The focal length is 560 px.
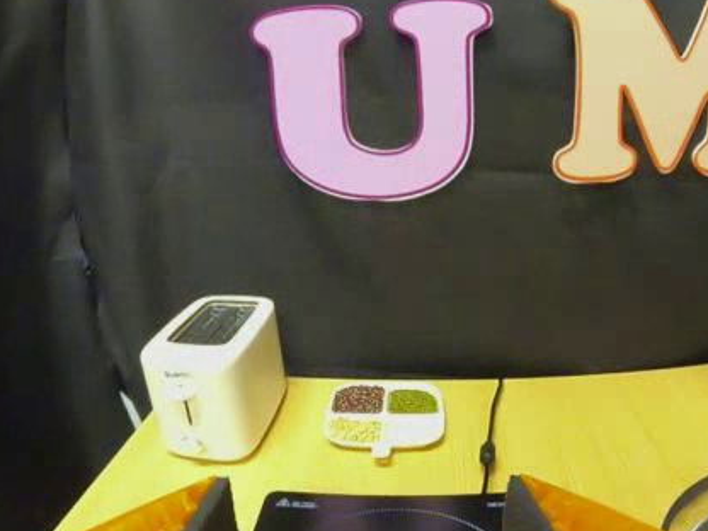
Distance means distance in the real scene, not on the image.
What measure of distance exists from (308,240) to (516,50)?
391 millimetres

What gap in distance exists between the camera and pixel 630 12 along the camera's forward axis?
0.518 metres

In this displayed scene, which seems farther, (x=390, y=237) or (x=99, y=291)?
(x=99, y=291)

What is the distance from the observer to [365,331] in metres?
0.770

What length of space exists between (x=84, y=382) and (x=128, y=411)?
0.110 meters

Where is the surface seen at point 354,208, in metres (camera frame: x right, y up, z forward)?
(0.001, 0.084, 0.707)

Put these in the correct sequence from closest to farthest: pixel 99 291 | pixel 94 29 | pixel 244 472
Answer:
pixel 244 472, pixel 94 29, pixel 99 291

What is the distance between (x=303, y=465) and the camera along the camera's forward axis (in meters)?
0.599

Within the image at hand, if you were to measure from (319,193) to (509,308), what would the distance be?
312 mm

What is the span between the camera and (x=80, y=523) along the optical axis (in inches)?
18.53

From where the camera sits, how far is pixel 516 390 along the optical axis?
724mm

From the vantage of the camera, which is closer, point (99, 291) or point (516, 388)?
point (516, 388)

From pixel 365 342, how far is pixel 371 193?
24.6cm

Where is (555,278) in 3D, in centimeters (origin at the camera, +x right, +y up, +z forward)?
(26.7, -2.1, 68.6)

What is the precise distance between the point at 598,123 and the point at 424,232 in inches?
10.69

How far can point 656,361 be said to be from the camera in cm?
71.1

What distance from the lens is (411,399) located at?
2.341 ft

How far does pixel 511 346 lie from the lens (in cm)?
73.8

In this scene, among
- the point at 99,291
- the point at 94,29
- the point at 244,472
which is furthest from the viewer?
the point at 99,291

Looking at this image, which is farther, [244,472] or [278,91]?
[278,91]

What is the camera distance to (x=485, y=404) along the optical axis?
70.0 centimetres

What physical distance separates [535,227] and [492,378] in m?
0.266

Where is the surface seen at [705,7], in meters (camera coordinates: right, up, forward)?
(0.432, 0.357, 0.495)
